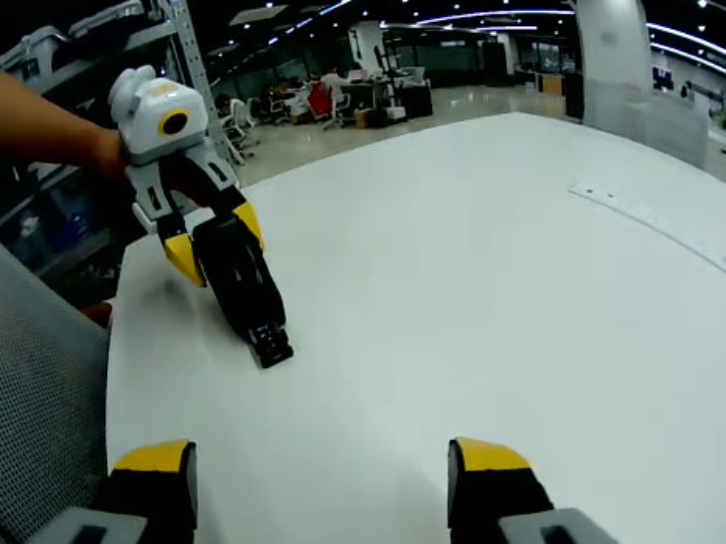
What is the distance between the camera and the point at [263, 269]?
0.228 m
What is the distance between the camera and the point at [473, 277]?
0.268 m
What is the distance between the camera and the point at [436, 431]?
0.163 m
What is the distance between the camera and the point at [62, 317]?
0.219 m
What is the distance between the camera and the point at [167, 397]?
0.200 m
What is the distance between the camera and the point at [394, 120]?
4.533 m
